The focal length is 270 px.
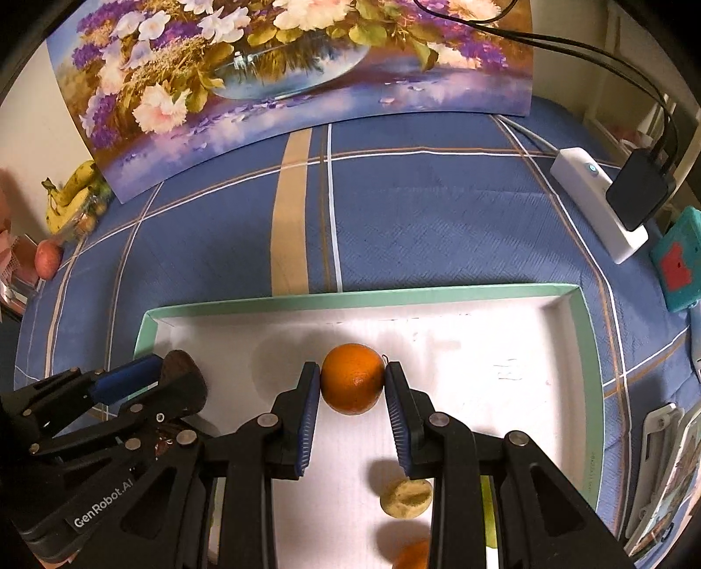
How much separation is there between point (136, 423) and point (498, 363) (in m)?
0.187

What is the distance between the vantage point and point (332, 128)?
24.4cm

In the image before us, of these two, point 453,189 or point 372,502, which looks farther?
point 453,189

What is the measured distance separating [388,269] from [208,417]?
0.153 m

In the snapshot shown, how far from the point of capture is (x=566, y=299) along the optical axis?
0.126 meters

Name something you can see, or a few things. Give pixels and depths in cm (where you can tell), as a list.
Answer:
- reddish fruit (45, 261)
- white power strip (600, 205)
- orange (352, 378): 11.4 cm
- pale cut fruit (405, 497): 10.0 cm

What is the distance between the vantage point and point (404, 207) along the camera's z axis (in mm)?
183

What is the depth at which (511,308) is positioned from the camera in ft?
0.466

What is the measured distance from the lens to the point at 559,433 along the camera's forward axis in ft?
0.362

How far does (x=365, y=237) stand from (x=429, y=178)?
0.259 ft

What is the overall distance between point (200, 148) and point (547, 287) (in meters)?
0.365

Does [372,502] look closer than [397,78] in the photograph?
Yes

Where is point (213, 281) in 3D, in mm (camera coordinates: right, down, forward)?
(-103, -15, 185)

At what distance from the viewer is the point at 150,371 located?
0.135 meters

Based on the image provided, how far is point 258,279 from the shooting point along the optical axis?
0.178m

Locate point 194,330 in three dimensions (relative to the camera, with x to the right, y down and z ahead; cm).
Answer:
(-11.3, 2.2, 17.3)

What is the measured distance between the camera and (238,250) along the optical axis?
0.190 meters

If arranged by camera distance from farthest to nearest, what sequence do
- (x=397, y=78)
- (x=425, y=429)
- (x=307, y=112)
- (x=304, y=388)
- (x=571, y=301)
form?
1. (x=307, y=112)
2. (x=397, y=78)
3. (x=571, y=301)
4. (x=304, y=388)
5. (x=425, y=429)
